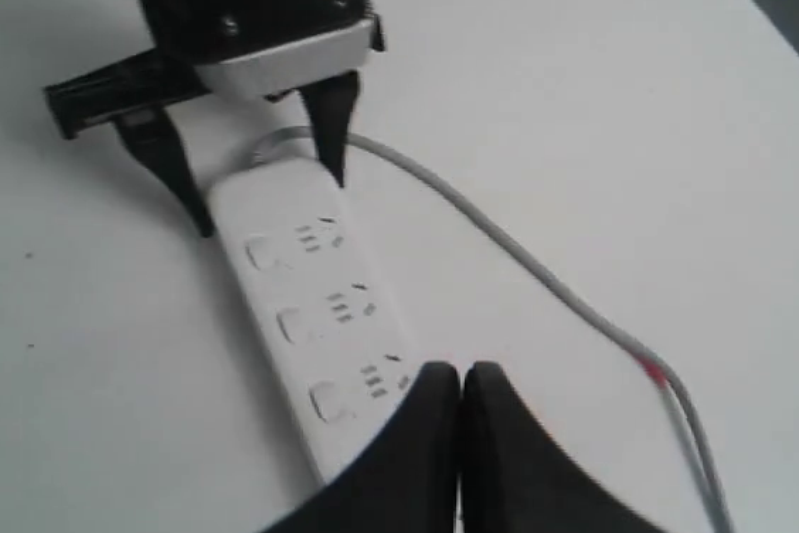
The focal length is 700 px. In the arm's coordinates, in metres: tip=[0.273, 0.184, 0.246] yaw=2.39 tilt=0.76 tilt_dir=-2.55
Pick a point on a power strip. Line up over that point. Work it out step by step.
Power strip: at (347, 360)
Where the gripper would land: (333, 505)
Gap right in the image ~ -0.001 m
Gap up in the image ~ 0.067 m
Image right, in the arm's axes = (cos(yaw), sin(yaw)) = (cos(2.39), sin(2.39)) = (-0.731, 0.683)
Image up, in the arm's axes = (-sin(yaw), cos(yaw)) = (-0.683, -0.731)
Move = gap right * image right + gap up * image up = -0.001 * (-0.731, 0.683) + 0.067 * (-0.683, -0.731) = (-0.045, -0.050) m
New position = tip + move = (0.273, 0.184) + (-0.045, -0.050) = (0.228, 0.134) m
Distance to move = sqrt((-0.045)**2 + (-0.050)**2) = 0.067 m
Already lined up (within 0.02 m)? 0.067 >= 0.02, so no
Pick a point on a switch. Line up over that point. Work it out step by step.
Switch: at (326, 391)
Where the gripper would land: (333, 505)
Gap right in the image ~ -0.010 m
Gap up in the image ~ 0.051 m
Image right, in the arm's axes = (cos(yaw), sin(yaw)) = (cos(2.39), sin(2.39)) = (-0.731, 0.683)
Image up, in the arm's axes = (-sin(yaw), cos(yaw)) = (-0.683, -0.731)
Move = gap right * image right + gap up * image up = -0.010 * (-0.731, 0.683) + 0.051 * (-0.683, -0.731) = (-0.028, -0.044) m
New position = tip + move = (0.273, 0.184) + (-0.028, -0.044) = (0.245, 0.140) m
Distance to move = sqrt((-0.028)**2 + (-0.044)**2) = 0.052 m
Already lined up (within 0.02 m)? 0.052 >= 0.02, so no
